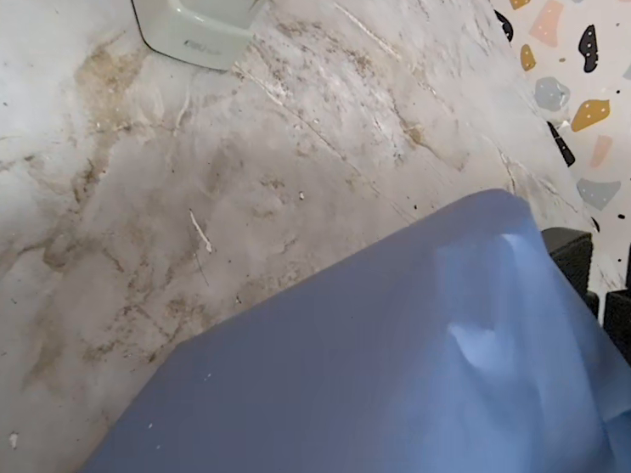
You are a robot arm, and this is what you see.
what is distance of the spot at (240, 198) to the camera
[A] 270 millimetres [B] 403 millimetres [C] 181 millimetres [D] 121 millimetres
A
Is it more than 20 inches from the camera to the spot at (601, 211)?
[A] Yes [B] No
A
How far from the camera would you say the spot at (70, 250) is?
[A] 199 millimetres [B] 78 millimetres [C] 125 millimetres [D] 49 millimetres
A
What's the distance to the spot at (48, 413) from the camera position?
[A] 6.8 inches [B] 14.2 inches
A
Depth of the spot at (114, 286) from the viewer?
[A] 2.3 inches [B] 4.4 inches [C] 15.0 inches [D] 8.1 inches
D
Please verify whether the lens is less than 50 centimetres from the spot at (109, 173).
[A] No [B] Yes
B
